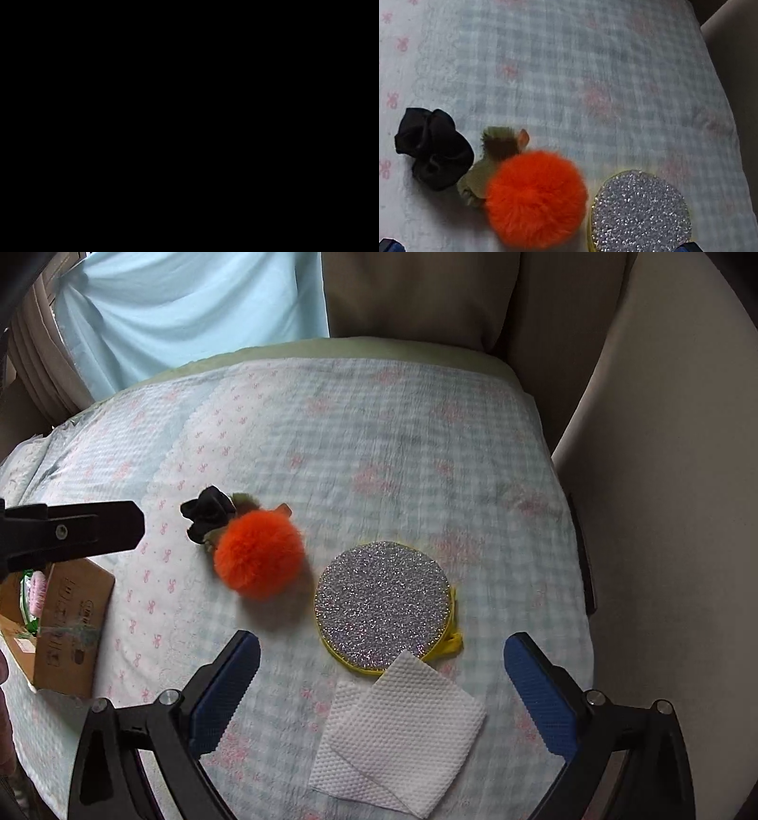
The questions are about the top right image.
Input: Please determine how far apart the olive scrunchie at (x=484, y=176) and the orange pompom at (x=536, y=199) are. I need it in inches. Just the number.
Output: 1.7
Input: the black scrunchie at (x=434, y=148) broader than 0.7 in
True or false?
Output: true
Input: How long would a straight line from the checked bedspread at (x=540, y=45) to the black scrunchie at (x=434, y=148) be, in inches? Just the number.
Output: 6.6
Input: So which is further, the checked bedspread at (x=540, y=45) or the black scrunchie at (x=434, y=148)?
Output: checked bedspread
